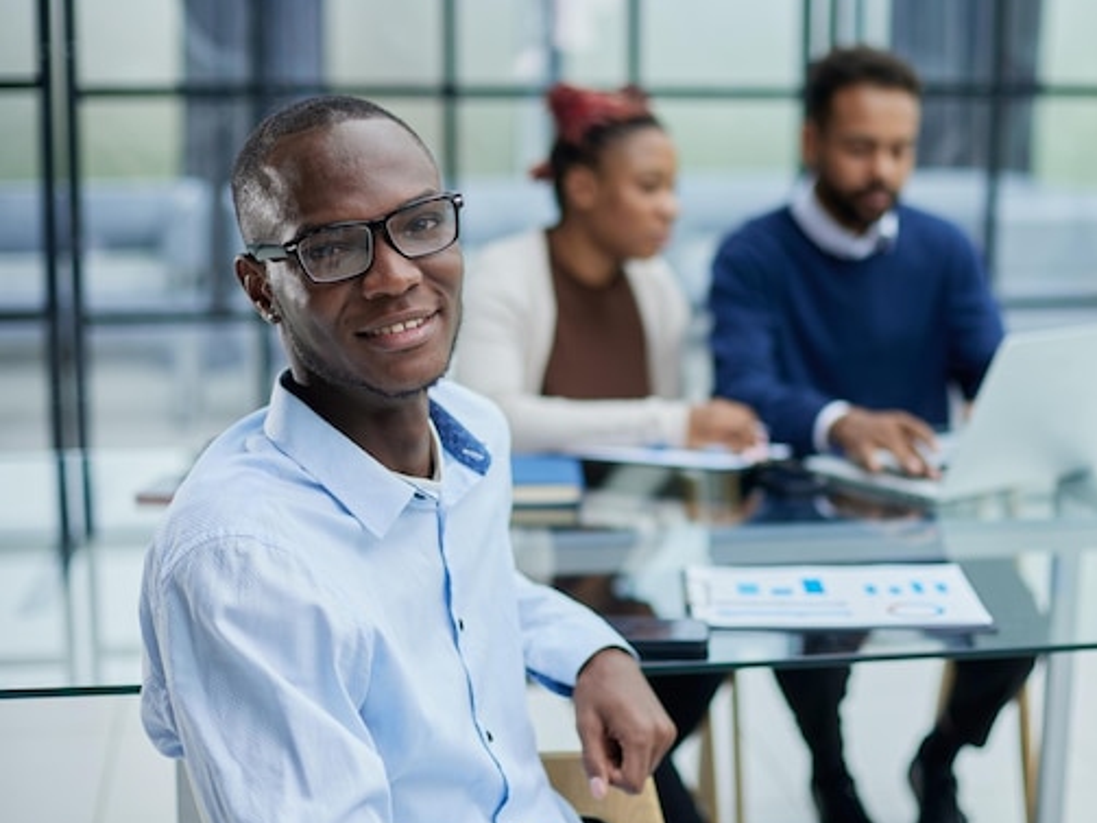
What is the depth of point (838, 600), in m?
1.932
